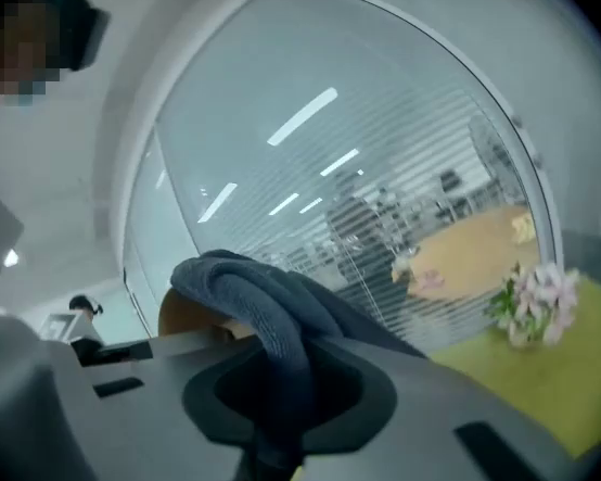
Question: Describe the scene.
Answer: A gripper holds a folded dark bluish-grey cloth in front of a large glass panel with blinds. A bunch of flowers sits on a yellow-green surface at the right, and a person in a dark cap is partly visible at the left. The glass shows ceiling lights and a blurry view of a room.

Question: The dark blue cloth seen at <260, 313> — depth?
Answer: 81 mm

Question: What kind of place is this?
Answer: It is a bright indoor room, like an office or lab, with a large glass panel.

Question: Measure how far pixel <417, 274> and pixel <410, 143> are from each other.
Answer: 293 mm

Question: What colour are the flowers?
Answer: Pale pink and white

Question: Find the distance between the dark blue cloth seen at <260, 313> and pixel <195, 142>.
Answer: 779 mm

